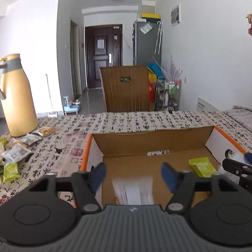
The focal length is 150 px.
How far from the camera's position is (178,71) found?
6.453 feet

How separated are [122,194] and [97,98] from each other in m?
3.425

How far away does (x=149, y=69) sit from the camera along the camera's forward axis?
257.0 cm

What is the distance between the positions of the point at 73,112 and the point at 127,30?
3.110m

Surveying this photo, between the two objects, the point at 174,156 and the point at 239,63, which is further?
the point at 239,63

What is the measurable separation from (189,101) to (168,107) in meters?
0.382

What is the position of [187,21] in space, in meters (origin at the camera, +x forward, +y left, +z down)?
(1.381, -0.768, -1.360)

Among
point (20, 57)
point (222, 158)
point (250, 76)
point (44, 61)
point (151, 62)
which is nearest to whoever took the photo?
point (222, 158)

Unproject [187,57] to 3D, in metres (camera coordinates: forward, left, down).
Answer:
(1.622, -0.786, -0.912)

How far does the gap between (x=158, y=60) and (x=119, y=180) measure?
2.959m

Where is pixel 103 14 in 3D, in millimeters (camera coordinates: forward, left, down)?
(3474, 768, -3437)

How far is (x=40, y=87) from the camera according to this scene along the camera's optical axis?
2353mm

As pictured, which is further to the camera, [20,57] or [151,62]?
[151,62]

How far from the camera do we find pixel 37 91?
2.381 meters

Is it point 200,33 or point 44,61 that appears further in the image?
point 44,61

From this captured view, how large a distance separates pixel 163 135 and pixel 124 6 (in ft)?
15.038

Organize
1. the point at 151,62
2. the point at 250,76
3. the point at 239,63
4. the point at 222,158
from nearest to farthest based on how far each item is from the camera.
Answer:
the point at 222,158, the point at 250,76, the point at 239,63, the point at 151,62

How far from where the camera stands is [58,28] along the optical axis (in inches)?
78.02

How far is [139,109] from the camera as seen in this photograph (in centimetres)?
119.4

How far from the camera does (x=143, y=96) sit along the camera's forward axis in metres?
1.165

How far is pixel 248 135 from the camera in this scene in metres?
0.417

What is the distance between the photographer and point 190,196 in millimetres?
64

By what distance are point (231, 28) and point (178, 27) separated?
1.210m
